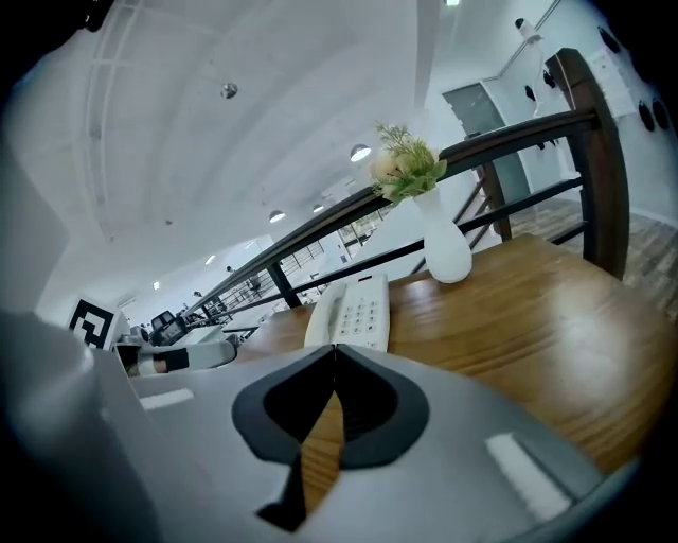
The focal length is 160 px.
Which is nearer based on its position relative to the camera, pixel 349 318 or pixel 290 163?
pixel 349 318

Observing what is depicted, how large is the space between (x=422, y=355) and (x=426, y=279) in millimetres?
248

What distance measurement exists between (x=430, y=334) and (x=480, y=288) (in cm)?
15.1

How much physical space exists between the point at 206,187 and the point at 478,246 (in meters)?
5.719

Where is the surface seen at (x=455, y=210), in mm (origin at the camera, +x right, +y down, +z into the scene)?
(1453, -721, 1664)

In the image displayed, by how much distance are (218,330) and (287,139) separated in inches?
176.38

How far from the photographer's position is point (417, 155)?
21.7 cm

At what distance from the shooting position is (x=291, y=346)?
1.423 feet

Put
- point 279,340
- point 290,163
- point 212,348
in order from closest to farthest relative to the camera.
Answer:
point 212,348
point 279,340
point 290,163

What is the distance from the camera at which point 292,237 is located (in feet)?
2.168

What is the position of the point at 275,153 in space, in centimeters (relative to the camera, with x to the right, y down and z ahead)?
(-168.4, -315.1, 366.2)

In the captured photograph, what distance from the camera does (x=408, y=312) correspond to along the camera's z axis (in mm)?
335

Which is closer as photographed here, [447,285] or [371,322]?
[371,322]

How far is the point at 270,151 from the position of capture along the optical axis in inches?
137.96

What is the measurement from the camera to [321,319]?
33.1 centimetres

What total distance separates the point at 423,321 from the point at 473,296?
11.5 centimetres

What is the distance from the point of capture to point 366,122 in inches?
135.80

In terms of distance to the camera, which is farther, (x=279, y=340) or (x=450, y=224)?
(x=279, y=340)

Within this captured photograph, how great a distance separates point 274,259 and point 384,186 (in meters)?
0.625

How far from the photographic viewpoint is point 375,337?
10.12 inches

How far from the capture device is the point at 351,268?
26.26 inches

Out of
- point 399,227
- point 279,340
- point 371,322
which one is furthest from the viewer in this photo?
point 399,227

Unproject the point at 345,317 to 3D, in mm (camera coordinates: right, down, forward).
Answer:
(17, 103, 330)
